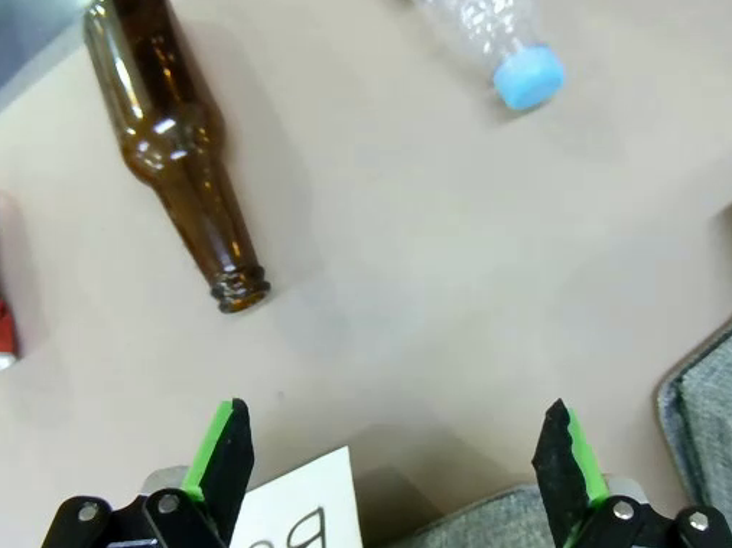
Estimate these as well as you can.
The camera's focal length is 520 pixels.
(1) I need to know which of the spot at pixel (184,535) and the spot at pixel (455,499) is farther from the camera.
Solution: spot at pixel (455,499)
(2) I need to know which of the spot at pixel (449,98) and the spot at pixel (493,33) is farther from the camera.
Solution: spot at pixel (449,98)
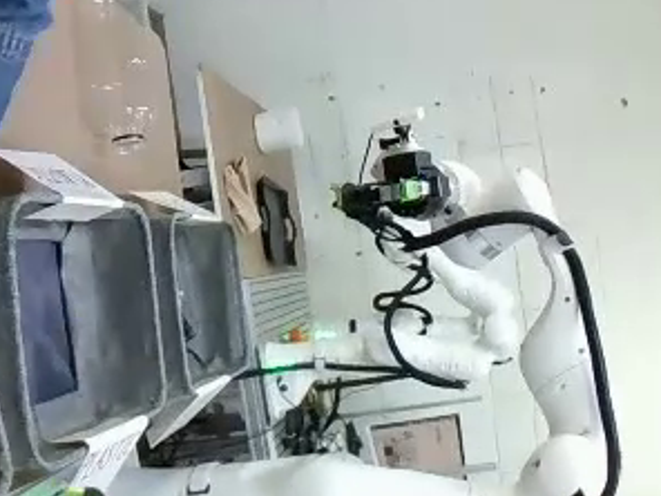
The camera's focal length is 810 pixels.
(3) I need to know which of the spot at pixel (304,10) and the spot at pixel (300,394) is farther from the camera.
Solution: spot at pixel (304,10)
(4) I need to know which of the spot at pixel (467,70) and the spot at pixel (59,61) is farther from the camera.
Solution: spot at pixel (467,70)
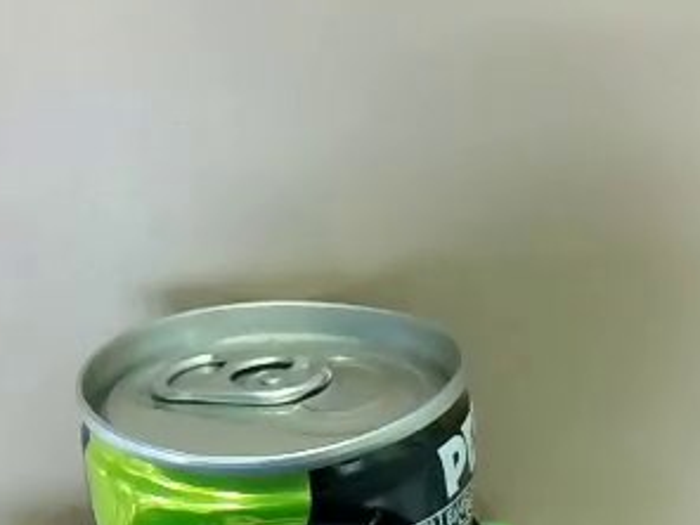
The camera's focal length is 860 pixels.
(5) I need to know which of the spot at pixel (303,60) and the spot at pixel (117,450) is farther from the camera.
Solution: spot at pixel (303,60)
